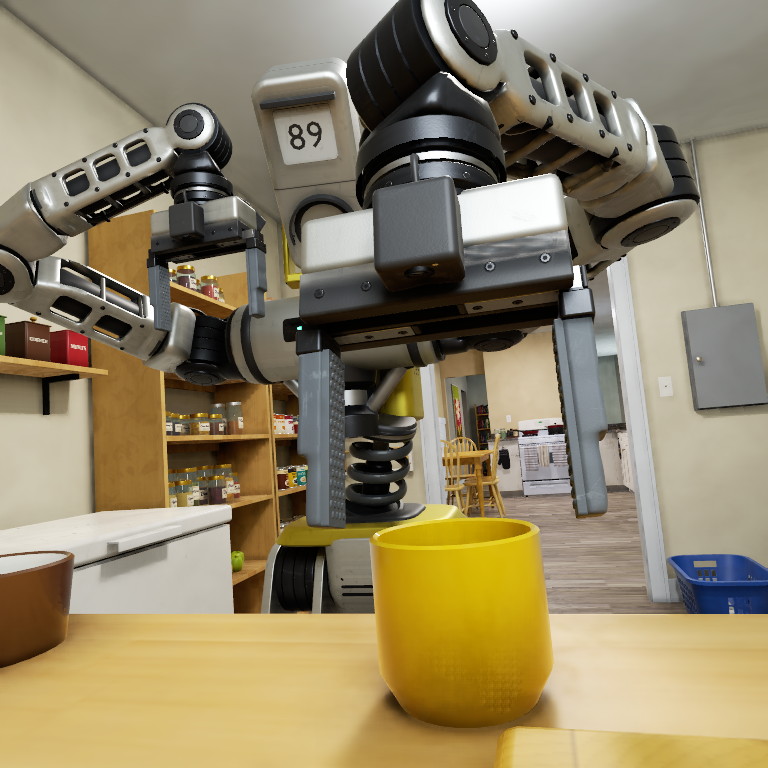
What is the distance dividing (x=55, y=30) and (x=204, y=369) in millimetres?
2025

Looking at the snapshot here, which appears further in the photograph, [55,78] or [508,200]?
[55,78]

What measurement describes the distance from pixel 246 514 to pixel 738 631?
279.4 centimetres

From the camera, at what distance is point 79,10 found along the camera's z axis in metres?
2.01

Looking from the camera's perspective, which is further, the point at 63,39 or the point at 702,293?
the point at 702,293

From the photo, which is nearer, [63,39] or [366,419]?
[366,419]

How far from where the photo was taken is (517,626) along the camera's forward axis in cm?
19.0

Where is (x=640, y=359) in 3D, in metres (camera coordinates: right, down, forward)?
(1.498, -0.143, 3.297)

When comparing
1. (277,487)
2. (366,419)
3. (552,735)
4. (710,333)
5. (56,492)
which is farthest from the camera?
(710,333)

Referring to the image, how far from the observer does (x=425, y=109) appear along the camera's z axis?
238 millimetres

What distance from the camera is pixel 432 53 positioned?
0.25 metres

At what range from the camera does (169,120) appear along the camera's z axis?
2.084 ft

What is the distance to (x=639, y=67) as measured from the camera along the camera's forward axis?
2.58 metres

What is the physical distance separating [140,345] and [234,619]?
562mm

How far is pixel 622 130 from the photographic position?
0.37 metres

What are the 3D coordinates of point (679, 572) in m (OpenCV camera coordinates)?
(1.450, 0.925, 2.771)

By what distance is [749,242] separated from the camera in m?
3.19

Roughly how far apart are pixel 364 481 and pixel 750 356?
3043 millimetres

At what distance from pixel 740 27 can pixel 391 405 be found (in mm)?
2611

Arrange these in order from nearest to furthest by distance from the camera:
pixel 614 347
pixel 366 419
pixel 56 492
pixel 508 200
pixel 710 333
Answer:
pixel 508 200 → pixel 366 419 → pixel 56 492 → pixel 710 333 → pixel 614 347

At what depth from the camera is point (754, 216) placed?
3.20 metres

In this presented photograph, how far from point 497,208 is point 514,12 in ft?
7.98

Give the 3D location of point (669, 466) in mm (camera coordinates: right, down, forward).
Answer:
(1624, 469, 3213)
